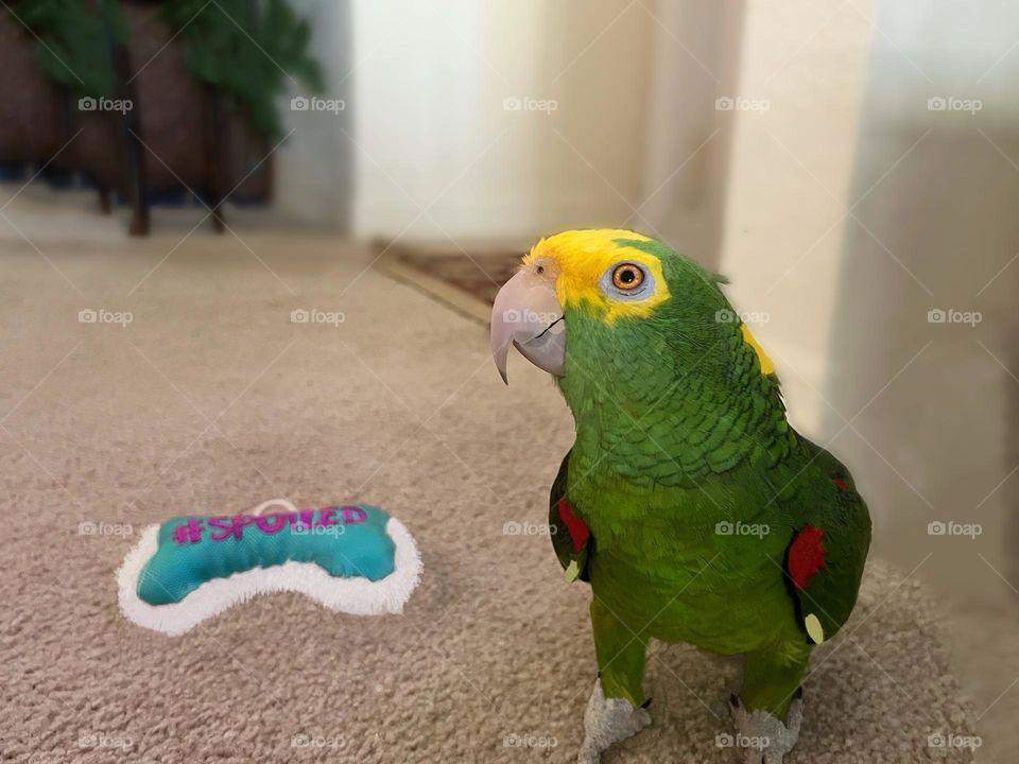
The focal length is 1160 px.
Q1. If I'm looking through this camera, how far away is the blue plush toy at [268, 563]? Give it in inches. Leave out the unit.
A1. 23.9

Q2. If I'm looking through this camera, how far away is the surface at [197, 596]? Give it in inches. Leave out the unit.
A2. 23.0

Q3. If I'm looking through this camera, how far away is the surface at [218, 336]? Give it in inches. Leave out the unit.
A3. 32.2

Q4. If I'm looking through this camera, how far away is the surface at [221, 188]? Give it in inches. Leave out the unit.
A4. 30.5

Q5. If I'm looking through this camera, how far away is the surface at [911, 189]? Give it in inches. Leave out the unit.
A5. 23.7

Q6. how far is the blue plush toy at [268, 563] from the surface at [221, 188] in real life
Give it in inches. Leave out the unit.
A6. 11.3

